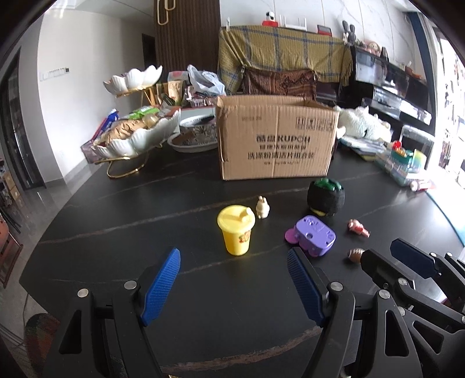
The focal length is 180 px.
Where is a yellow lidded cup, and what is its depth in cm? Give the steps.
Location: (236, 230)
Edges: (218, 225), (251, 233)
Apparent span = √((251 - 218)² + (233 - 225)²) = 34 px
Real span ≈ 3.8 cm
Depth = focal length × real span / apparent span = 180 × 3.8 / 34 = 20.1 cm
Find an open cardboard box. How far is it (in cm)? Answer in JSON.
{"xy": [276, 140], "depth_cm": 30.5}
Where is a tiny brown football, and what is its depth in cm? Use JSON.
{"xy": [356, 255], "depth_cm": 18.9}
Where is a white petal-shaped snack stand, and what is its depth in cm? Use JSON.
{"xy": [137, 137], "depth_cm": 33.5}
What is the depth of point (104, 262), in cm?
21.5
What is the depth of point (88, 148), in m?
1.571
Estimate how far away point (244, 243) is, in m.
0.213
